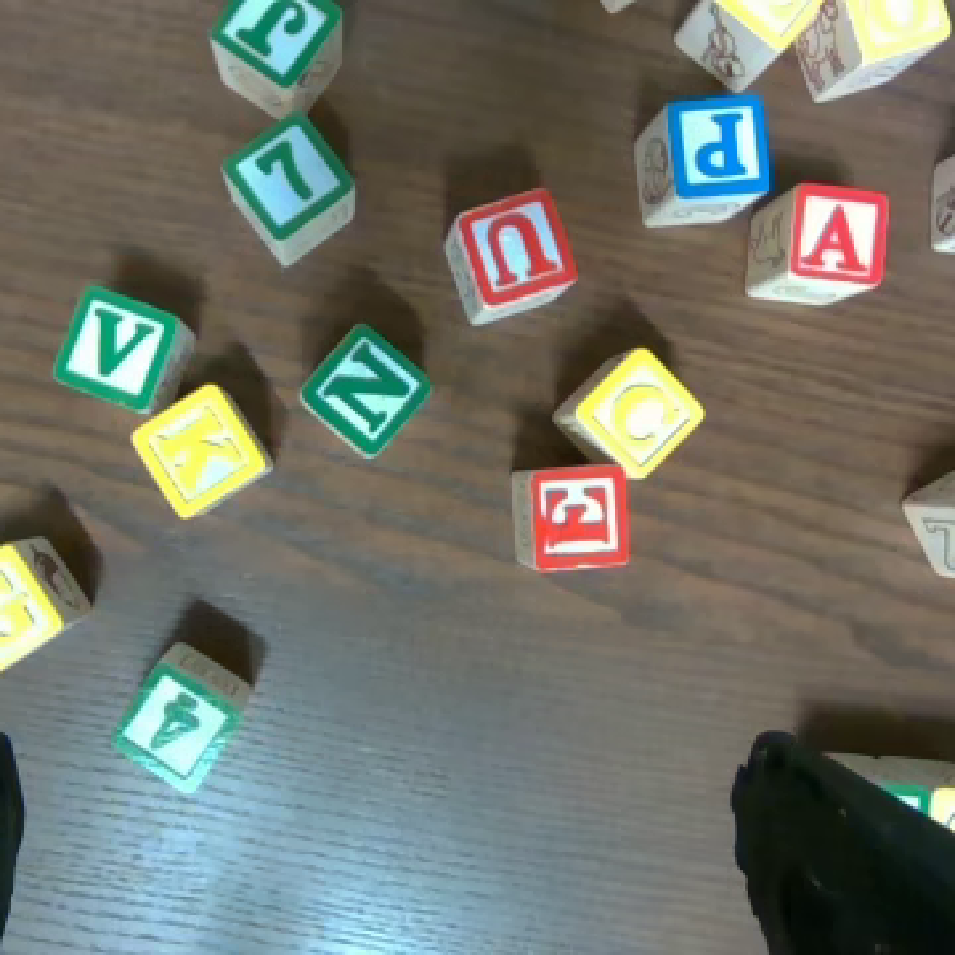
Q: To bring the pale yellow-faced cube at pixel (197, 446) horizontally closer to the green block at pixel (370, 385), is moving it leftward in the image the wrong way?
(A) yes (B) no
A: A
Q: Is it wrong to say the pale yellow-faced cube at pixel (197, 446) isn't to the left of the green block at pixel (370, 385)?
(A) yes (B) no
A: A
